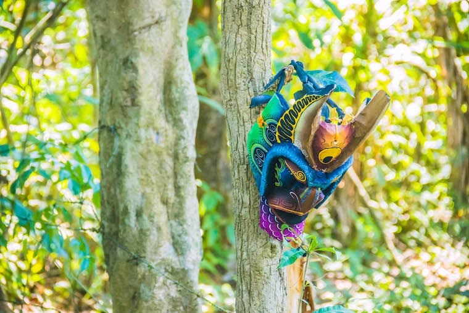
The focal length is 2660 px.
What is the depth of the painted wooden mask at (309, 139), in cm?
544.2
